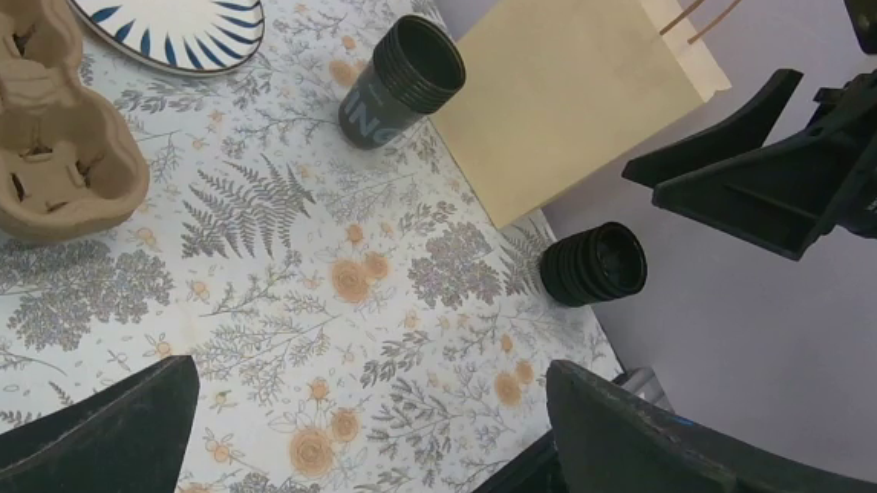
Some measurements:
Judging by the image, how wide do you think the round dark cup seen at <415, 71> is? Reply in plain English.
Best guess: 77 mm.
What is the true length of the round dark cup seen at <415, 71>, not its size in pixels? Reply in plain English.
Approximately 144 mm.
Depth to the round dark cup seen at <415, 71>, please. Reply in plain English.
Estimated at 572 mm.
